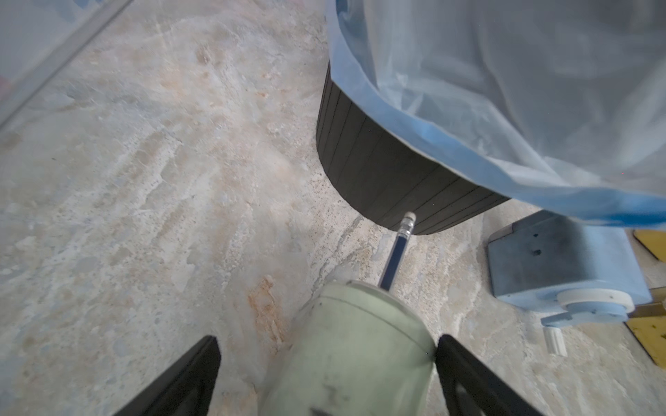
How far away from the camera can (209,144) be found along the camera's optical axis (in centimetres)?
20.1

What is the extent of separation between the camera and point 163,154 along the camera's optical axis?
186mm

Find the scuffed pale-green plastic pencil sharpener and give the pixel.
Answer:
[353, 342]

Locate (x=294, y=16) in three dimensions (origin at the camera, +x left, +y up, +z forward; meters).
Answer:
(0.047, 0.256, 0.325)

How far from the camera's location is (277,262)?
0.174 m

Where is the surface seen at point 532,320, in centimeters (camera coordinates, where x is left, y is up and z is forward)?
(-18.9, -9.4, 21.5)

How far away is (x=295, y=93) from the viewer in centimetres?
25.8

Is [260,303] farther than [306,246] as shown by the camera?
No

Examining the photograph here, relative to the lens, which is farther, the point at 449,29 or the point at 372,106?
the point at 372,106

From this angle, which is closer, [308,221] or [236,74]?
[308,221]

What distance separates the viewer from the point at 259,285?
0.164 m

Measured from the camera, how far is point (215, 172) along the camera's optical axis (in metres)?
0.191

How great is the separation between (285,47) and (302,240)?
9.33 inches

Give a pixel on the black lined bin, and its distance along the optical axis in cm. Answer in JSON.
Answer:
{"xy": [378, 172], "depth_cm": 16.6}

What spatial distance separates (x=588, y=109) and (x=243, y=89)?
253mm

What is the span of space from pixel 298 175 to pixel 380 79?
123 mm

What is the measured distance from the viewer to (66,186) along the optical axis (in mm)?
157

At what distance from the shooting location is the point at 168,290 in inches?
5.82

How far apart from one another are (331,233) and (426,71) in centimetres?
12.9
